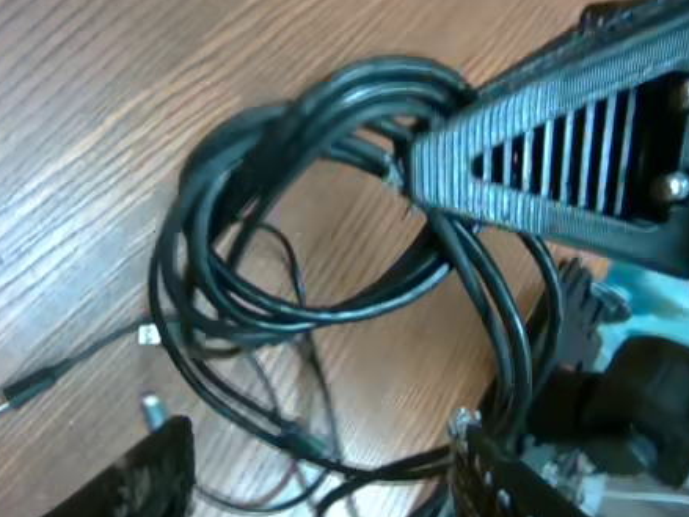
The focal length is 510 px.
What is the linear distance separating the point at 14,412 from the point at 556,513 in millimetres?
318

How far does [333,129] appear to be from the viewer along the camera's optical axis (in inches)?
4.34

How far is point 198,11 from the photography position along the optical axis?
0.374 meters

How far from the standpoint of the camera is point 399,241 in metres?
0.428

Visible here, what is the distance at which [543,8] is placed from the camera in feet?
1.826

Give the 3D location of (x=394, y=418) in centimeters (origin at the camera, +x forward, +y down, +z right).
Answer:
(40.3, 12.7, 3.9)

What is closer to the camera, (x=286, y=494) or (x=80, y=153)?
(x=80, y=153)

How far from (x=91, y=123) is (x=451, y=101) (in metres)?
0.289

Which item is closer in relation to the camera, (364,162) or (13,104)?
(364,162)

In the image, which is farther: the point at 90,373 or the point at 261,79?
the point at 261,79

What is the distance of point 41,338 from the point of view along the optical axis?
0.300m

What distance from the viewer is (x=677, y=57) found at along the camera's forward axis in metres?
0.105

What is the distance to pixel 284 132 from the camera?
112mm

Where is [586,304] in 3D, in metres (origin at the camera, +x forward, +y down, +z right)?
(0.490, 0.044, 0.230)

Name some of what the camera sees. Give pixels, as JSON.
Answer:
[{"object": "coil", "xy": [317, 315]}]

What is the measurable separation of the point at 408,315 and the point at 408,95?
0.322 meters

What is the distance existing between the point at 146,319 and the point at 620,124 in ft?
0.964

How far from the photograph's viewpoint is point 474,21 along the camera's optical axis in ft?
1.660
